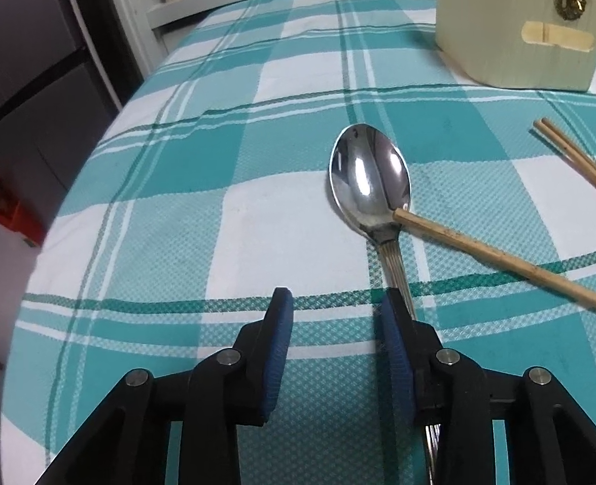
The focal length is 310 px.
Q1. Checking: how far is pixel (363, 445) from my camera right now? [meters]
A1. 0.094 m

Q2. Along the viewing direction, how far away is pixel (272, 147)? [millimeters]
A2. 196 mm

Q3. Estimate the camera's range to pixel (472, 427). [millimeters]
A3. 51 mm

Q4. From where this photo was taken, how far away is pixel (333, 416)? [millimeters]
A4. 103 mm

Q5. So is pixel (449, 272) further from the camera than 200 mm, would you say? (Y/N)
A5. N

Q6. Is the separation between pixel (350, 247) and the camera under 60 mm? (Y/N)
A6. N

